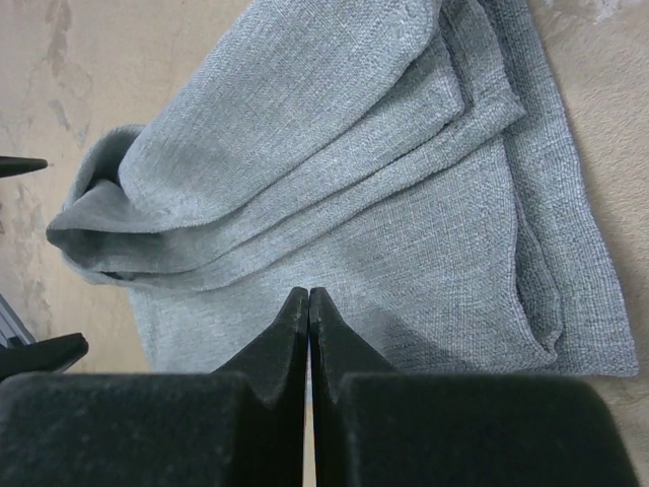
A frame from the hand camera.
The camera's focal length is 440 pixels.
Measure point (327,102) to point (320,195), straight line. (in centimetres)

3.3 cm

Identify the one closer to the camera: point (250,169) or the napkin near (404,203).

the napkin near (404,203)

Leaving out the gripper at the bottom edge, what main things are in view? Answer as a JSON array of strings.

["folded grey cloth", "beige surface", "dark objects at the left edge"]

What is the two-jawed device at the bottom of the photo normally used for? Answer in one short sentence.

It is used to grip and pick things up.

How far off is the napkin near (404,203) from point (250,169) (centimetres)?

7.0 cm

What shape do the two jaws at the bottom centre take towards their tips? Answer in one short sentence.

They taper to narrow tips.

